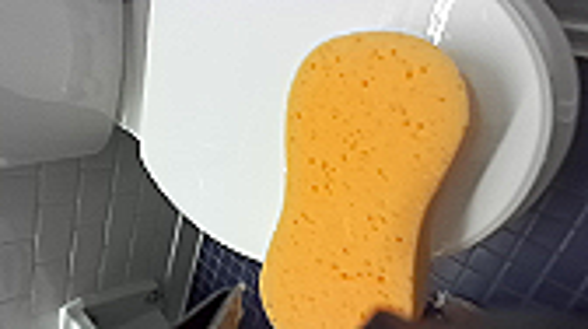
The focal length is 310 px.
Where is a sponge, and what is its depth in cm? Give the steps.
Location: (379, 113)
Edges: (288, 172), (433, 195)
Size in the image = √((433 - 288)² + (195 - 172)²) = 147 px
True size ≈ 9.4 cm
Distance = focal length × true size / size in the image = 310 × 9.4 / 147 = 19.8 cm
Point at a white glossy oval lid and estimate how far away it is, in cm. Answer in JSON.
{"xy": [229, 47], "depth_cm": 34.2}
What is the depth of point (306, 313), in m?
0.220
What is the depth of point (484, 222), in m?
0.210
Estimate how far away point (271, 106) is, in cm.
31.5
